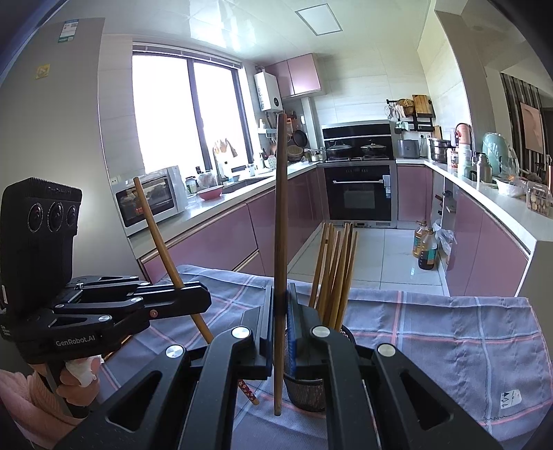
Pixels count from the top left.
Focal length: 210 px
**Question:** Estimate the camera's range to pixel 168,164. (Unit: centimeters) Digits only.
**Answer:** 142.0

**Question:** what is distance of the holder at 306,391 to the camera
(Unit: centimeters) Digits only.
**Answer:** 18.1

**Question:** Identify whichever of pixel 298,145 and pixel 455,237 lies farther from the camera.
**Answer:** pixel 298,145

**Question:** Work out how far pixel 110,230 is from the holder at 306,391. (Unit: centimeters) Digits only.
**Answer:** 63.8

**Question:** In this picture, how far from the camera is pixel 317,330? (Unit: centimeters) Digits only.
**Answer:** 8.0

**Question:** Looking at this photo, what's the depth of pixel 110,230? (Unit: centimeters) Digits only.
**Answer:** 48.6

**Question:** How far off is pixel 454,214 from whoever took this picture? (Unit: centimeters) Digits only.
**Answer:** 115.3

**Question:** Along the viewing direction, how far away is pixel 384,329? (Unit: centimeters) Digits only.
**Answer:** 28.9

